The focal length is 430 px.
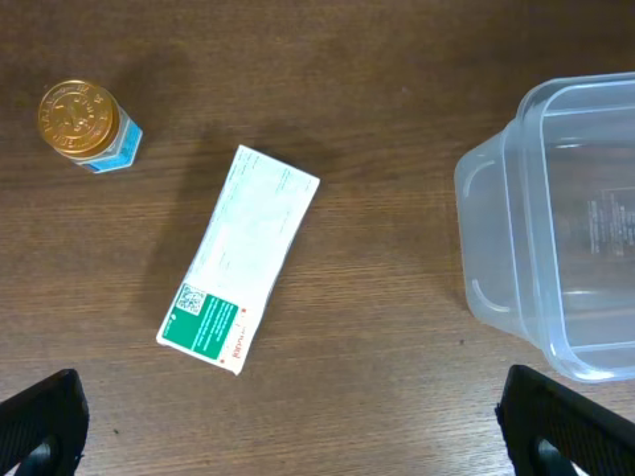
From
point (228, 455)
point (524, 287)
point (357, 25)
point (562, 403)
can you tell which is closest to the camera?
point (562, 403)

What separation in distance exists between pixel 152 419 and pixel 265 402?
0.070 meters

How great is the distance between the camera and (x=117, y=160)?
0.794 ft

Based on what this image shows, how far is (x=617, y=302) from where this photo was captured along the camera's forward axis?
297mm

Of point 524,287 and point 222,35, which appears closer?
point 524,287

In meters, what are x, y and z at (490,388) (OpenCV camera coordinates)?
(0.113, 0.098, 0.284)

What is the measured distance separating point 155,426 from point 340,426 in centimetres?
11.5

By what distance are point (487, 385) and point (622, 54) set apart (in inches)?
9.74

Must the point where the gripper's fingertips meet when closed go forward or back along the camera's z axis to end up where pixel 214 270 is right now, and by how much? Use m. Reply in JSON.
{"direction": "forward", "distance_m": 0.144}

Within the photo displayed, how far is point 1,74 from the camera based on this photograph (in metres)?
0.259

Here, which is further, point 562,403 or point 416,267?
point 416,267

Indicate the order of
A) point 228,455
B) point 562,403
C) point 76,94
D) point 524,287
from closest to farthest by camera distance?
point 562,403
point 524,287
point 76,94
point 228,455

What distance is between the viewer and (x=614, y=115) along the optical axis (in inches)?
9.90

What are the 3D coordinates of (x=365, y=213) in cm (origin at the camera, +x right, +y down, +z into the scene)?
(3.1, -1.6, 28.0)

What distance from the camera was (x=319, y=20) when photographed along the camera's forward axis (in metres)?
0.284

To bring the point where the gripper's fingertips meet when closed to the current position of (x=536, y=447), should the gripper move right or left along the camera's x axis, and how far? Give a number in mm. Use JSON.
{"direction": "right", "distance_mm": 48}

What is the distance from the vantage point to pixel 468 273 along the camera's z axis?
0.277 m

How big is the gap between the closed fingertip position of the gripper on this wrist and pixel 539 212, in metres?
0.138

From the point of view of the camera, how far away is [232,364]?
0.239 metres

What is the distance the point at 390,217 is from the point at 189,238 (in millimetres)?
129

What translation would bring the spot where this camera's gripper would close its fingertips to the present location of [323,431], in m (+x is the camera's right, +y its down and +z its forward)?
(0.009, 0.088, 0.175)

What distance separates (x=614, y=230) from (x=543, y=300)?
0.167 m

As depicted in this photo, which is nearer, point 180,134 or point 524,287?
point 524,287

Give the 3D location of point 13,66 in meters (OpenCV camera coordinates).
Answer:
(-0.191, -0.108, 0.260)

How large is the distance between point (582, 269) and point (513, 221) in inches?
5.49

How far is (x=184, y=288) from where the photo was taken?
0.780 feet

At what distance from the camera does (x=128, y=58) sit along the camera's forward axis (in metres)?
0.268
